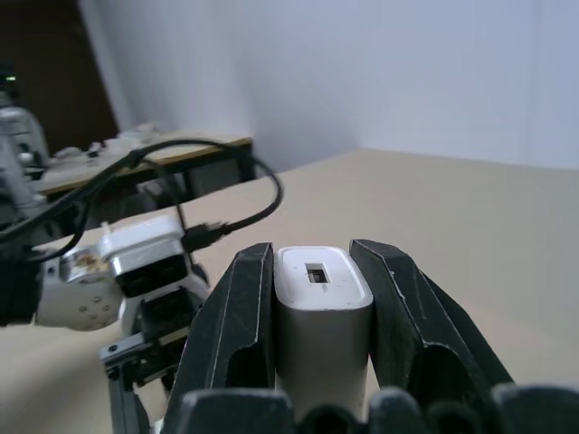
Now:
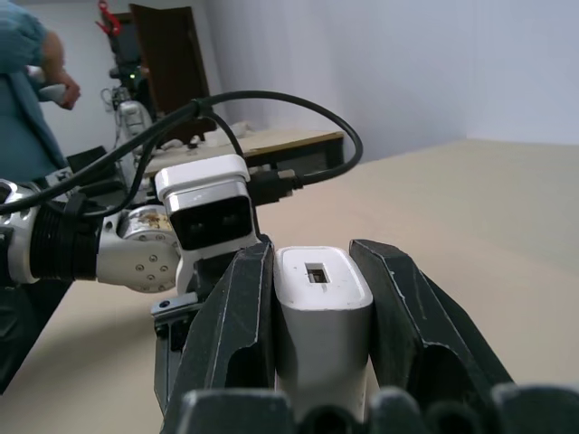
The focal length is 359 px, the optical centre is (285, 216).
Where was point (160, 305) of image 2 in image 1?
[109, 349]
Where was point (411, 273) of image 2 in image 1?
on the gripper
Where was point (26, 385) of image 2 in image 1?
out of view
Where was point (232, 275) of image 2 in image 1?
on the gripper
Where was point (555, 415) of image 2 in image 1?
on the gripper
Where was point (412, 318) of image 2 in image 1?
on the gripper
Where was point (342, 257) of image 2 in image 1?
on the gripper
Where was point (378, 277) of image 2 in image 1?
on the gripper
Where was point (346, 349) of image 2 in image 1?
on the gripper
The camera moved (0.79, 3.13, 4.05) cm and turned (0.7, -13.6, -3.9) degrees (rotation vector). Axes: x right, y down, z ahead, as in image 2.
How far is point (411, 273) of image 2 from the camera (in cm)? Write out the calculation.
Same point in image 1: it moves with the camera, so can't triangulate
Depth ~ 7.3 cm
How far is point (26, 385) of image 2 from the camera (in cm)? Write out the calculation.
Same point in image 1: out of view, so can't triangulate
Depth ~ 27.7 cm
